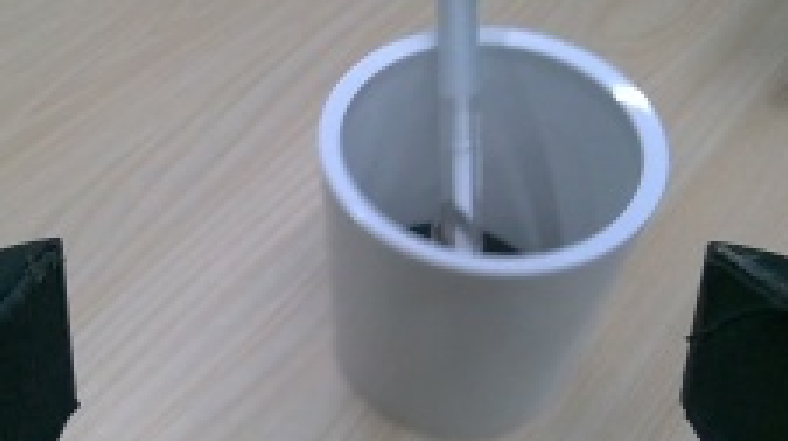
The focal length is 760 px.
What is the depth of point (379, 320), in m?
0.205
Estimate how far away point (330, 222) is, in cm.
19.9
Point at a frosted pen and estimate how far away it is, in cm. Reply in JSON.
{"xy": [457, 225], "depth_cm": 21.8}
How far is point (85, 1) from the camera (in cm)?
40.1
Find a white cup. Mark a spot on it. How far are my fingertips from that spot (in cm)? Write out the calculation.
Where the fingertips would meet: at (380, 285), depth ≈ 11.2 cm
White cup: at (457, 323), depth ≈ 18.7 cm
Forward = object depth - fingertip depth = 18.7 - 11.2 = 7.5 cm
Right of the fingertips ≈ 2.6 cm
Down from the fingertips ≈ 1.4 cm
Straight-line distance = √(forward² + right² + down²) = √(7.5² + 2.6² + 1.4²) = 8.1 cm
